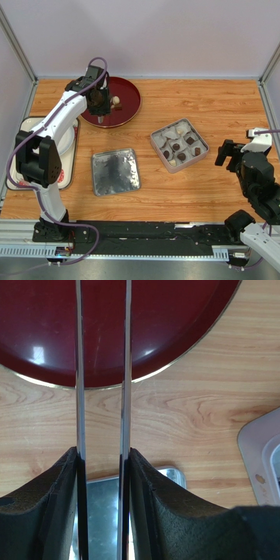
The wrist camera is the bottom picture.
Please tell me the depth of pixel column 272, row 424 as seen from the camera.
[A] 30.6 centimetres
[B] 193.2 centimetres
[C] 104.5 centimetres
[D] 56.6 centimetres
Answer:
A
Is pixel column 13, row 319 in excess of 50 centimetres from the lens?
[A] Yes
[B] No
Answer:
B
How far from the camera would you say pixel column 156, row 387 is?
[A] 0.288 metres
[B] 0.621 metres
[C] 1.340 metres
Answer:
A
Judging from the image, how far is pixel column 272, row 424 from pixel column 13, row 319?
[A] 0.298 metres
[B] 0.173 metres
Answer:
A
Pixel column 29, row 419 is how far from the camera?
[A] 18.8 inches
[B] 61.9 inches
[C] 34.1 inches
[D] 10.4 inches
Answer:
D
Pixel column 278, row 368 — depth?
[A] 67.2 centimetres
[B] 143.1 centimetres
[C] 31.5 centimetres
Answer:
C
